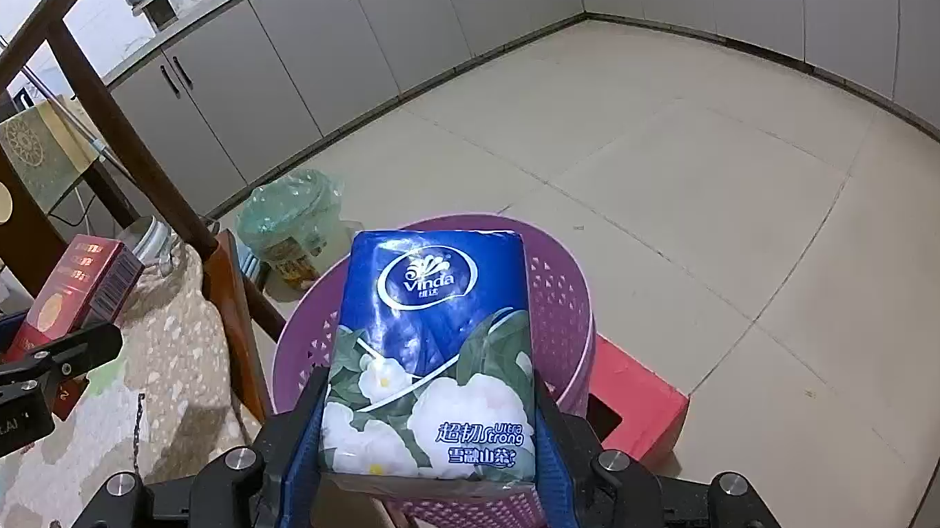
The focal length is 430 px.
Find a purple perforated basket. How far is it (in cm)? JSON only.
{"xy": [562, 328], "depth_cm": 31.3}
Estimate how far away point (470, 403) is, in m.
0.10
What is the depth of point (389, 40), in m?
1.51
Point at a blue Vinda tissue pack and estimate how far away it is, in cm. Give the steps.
Position in the image: (429, 381)
Edge pixels: (331, 363), (531, 363)
Span in the image = 531 − 331 = 200 px
Real span ≈ 5.0 cm
Depth = focal length × real span / span in the image = 430 × 5.0 / 200 = 10.8 cm
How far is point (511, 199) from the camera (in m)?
1.00
